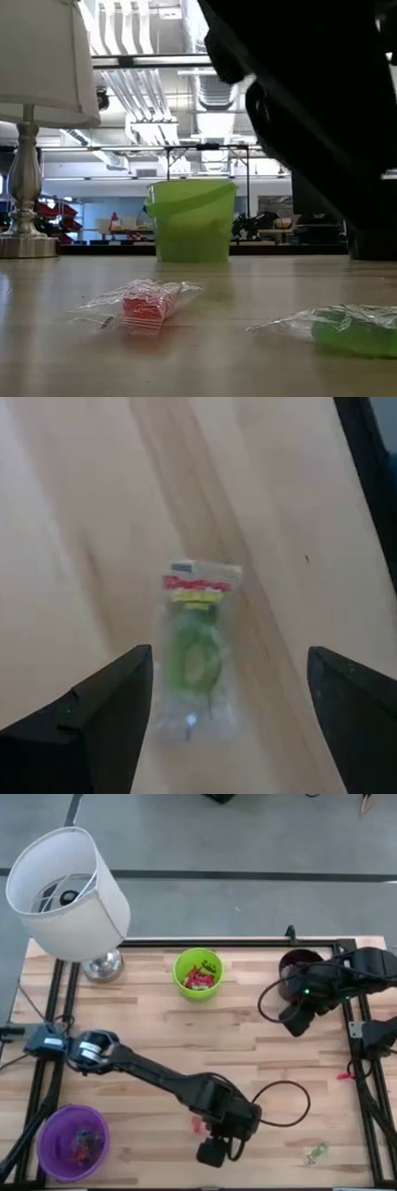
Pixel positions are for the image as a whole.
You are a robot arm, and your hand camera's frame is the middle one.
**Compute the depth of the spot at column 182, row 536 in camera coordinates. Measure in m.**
The spot at column 182, row 536 sits about 0.15 metres away.

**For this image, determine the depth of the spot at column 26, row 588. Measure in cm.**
Around 13 centimetres.

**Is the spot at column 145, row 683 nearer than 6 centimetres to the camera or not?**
nope

